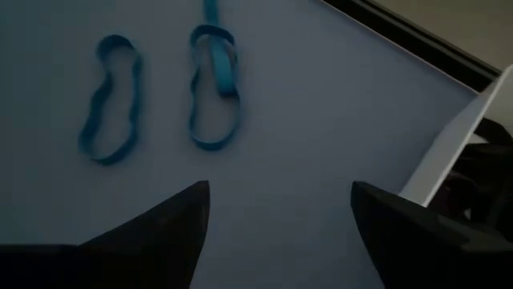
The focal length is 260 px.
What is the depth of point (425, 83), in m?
0.29
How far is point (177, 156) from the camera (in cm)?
24.7
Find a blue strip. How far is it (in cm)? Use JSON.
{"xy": [113, 42], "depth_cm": 29.7}
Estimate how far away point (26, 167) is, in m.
0.24
